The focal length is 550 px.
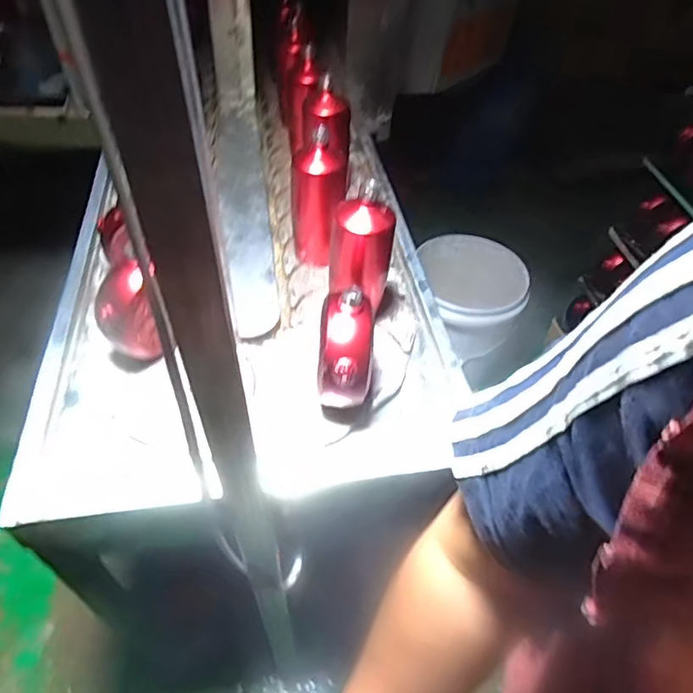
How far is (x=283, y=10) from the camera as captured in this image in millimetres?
1177

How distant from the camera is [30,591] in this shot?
1131 mm

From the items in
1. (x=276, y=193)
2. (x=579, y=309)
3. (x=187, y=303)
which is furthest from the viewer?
(x=579, y=309)

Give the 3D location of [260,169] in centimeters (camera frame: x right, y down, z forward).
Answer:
(-16.7, -34.3, 106.1)

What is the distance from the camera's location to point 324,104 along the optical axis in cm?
89.1

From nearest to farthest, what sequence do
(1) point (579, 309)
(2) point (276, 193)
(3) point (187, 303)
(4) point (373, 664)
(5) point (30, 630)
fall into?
(3) point (187, 303)
(4) point (373, 664)
(2) point (276, 193)
(5) point (30, 630)
(1) point (579, 309)

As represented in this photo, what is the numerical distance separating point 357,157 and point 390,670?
37.83 inches

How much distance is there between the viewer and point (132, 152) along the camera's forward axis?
23.6cm

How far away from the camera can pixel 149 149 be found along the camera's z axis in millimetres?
236

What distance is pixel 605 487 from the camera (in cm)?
19.0

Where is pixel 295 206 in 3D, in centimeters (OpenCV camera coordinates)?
(-7.7, -21.2, 82.4)

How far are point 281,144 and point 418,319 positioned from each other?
1.729 ft

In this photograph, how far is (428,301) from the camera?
81.3cm

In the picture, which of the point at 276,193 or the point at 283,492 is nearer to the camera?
the point at 283,492

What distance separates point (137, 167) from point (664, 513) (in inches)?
9.31

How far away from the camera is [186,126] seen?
0.231m

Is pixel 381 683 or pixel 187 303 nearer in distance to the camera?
pixel 187 303

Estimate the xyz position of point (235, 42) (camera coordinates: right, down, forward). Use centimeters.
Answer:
(-23.3, -63.6, 114.3)

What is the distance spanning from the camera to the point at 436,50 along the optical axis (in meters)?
1.551

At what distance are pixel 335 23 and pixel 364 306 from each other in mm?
889

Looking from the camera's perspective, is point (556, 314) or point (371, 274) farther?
point (556, 314)

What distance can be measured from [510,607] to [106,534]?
44.8cm

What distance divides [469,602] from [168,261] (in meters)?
0.257
